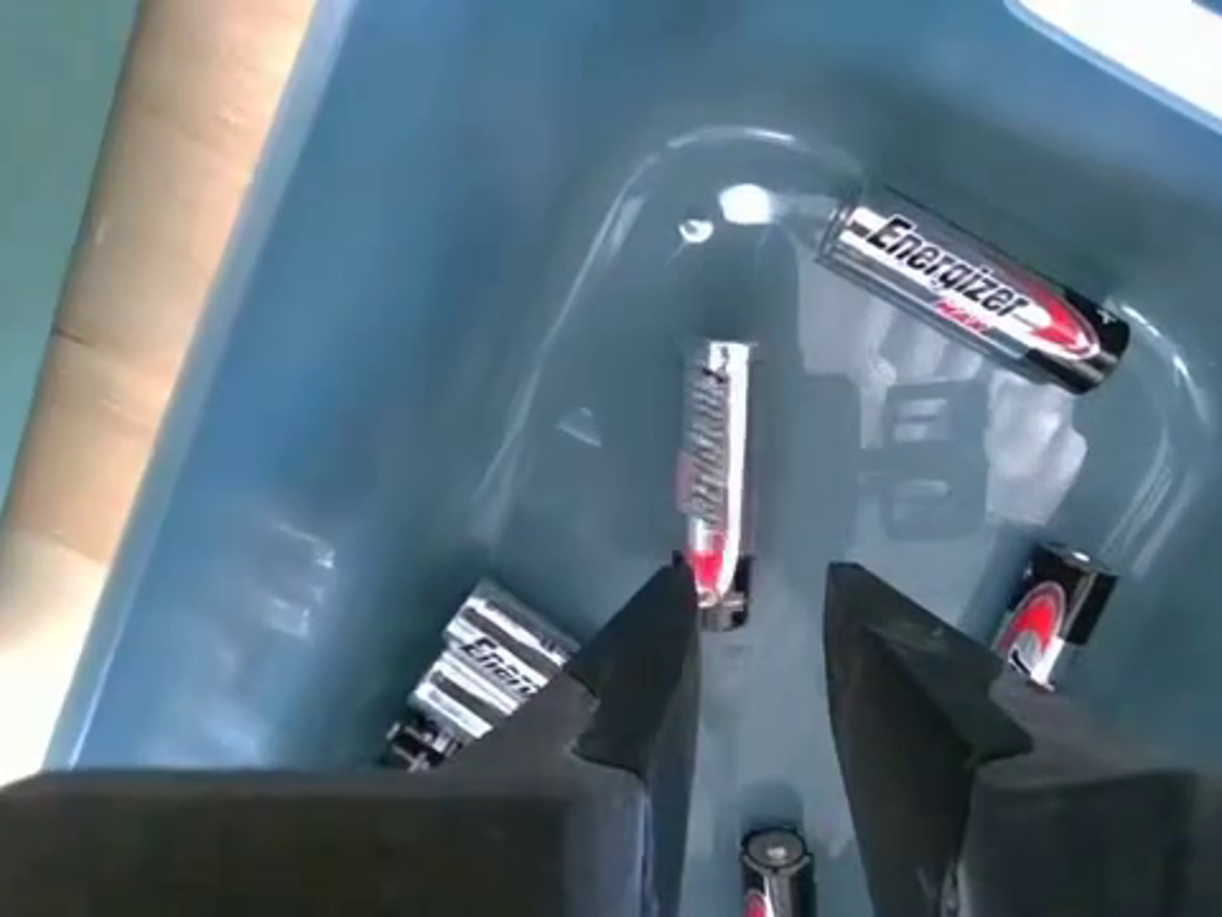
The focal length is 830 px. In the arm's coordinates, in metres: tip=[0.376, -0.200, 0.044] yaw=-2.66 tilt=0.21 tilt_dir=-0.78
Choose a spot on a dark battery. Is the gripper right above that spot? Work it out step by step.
Dark battery: at (1065, 584)
Going straight down, the gripper lands at: (743, 549)
Error right in the image ≈ 0.055 m
Error up in the image ≈ -0.006 m
Image right, in the arm's axes = (cos(yaw), sin(yaw)) = (cos(-2.66), sin(-2.66)) = (-0.886, -0.463)
Image up, in the arm's axes = (-sin(yaw), cos(yaw)) = (0.463, -0.886)
Move = error right × image right + error up × image up = 0.055 × (-0.886, -0.463) + (-0.006) × (0.463, -0.886) = (-0.052, -0.020) m
Goal = tip + move = (0.376, -0.200) + (-0.052, -0.020) = (0.324, -0.220) m
Length of the move = √((-0.052)² + (-0.020)²) = 0.056 m
Lined up (within 0.02 m)? 0.056 ≥ 0.02, so no
